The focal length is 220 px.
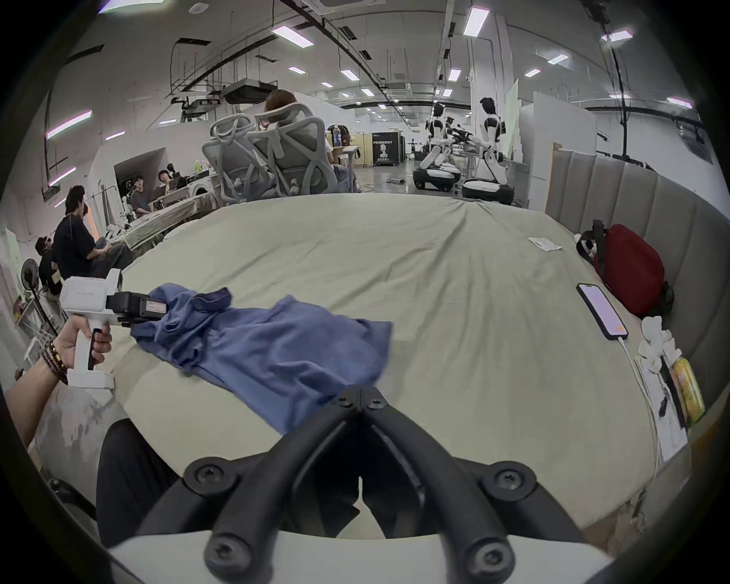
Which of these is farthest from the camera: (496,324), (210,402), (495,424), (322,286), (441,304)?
(322,286)

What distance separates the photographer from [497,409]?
18.0 centimetres

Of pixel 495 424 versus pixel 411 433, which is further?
pixel 495 424

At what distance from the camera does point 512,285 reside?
1.147 ft

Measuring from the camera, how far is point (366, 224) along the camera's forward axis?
619 mm

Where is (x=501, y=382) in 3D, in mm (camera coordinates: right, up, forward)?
(158, -104, 205)

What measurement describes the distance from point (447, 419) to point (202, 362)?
30.2cm

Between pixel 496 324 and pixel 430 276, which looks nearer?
pixel 496 324

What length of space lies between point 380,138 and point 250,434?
280.34 inches

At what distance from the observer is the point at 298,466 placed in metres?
0.05

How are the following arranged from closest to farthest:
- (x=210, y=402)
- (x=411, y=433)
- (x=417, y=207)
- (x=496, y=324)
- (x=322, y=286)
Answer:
(x=411, y=433) → (x=210, y=402) → (x=496, y=324) → (x=322, y=286) → (x=417, y=207)

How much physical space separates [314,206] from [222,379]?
796mm

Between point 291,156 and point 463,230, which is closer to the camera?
point 463,230

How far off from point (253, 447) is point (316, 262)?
0.35 metres

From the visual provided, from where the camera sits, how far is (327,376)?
182 mm

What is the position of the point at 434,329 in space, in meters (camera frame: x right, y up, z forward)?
(0.093, -0.050, 0.280)

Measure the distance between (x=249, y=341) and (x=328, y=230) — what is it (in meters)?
0.44

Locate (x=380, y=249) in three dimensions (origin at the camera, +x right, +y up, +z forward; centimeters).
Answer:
(3.4, 9.4, 47.4)

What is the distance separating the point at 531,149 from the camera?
186.8cm

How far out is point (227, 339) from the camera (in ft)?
0.75

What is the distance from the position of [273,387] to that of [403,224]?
55.0 centimetres

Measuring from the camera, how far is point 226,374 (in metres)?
0.21

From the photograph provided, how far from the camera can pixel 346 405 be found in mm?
86
